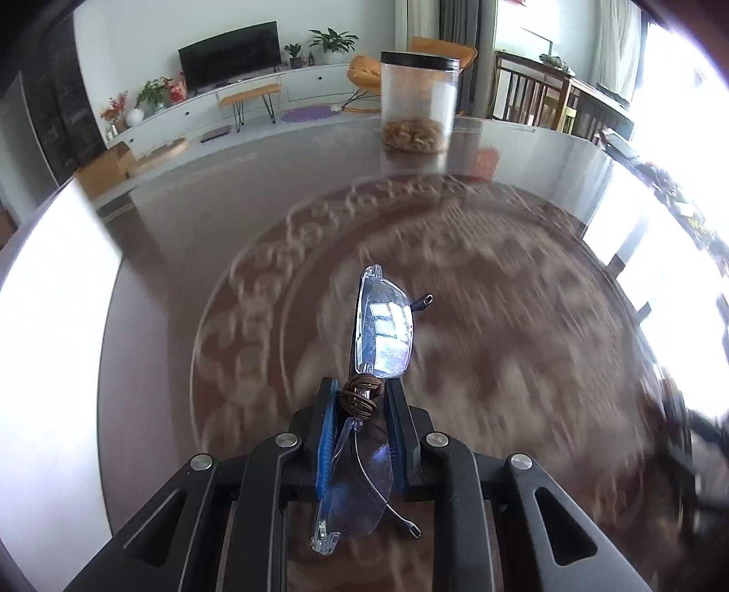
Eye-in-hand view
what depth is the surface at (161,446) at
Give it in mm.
108 mm, roughly.

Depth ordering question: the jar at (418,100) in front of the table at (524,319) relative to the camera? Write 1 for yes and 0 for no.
0

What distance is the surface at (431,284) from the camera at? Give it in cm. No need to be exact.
Close to 16 cm.

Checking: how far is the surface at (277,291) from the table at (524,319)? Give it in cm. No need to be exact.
Estimated: 15 cm.

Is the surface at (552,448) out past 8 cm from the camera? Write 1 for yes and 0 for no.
1

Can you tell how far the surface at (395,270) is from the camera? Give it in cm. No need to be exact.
Roughly 17 cm.

